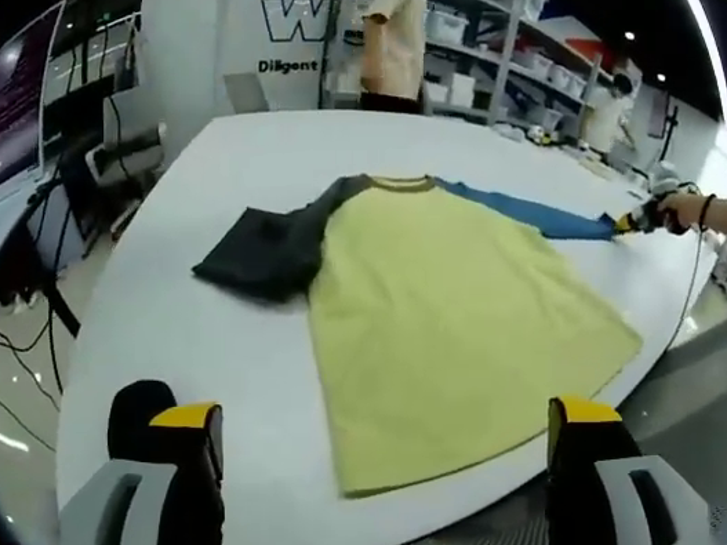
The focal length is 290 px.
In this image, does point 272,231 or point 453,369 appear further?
point 272,231

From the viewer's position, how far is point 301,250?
0.974 feet

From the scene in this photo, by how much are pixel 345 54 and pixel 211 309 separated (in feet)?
8.972

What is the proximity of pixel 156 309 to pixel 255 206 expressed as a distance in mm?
209

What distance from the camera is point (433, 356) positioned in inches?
8.87

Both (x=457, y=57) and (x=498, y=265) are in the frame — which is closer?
(x=498, y=265)

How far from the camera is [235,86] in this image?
4.947 feet

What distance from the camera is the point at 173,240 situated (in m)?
0.316

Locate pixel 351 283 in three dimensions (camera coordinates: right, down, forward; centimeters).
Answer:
(-1.2, 1.0, 28.0)

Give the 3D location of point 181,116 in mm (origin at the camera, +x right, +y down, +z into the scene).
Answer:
(-1468, -1221, 1742)

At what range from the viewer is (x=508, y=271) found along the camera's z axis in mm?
323

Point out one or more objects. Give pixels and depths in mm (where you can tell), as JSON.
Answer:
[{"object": "white table", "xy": [214, 342], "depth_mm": 218}, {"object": "person", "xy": [400, 33]}]

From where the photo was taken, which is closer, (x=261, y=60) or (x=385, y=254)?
(x=385, y=254)

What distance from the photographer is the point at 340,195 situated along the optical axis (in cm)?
40.6

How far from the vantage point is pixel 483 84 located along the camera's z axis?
8.142 ft

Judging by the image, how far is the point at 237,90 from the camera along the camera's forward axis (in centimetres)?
153.4

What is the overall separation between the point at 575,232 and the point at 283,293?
0.504m

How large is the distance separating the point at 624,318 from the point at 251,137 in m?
0.863
